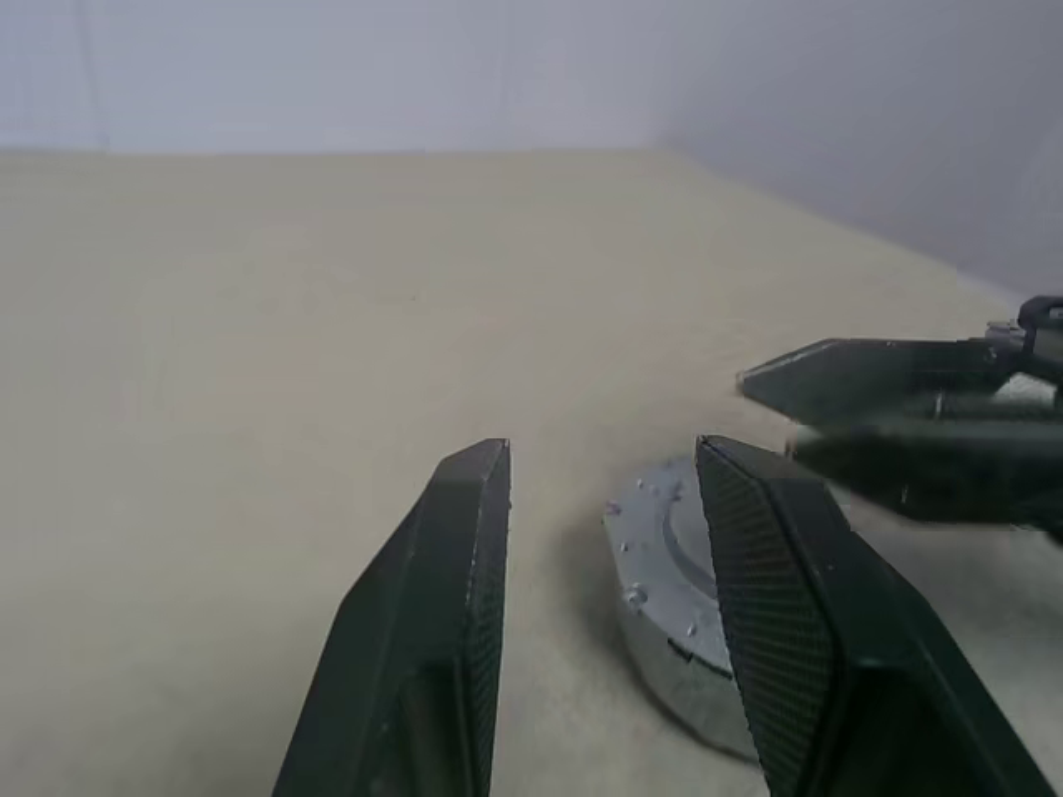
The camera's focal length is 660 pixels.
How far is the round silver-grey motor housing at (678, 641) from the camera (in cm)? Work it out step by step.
Real span ≈ 7.5 cm
Endpoints: (642, 473), (699, 738)
Apparent span = √((699 − 642)² + (738 − 473)²) = 271 px
Distance = focal length × real span ÷ apparent span = 660 × 7.5 ÷ 271 = 18.3 cm
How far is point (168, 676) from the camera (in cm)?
16.1
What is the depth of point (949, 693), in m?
0.059
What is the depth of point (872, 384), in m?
0.174
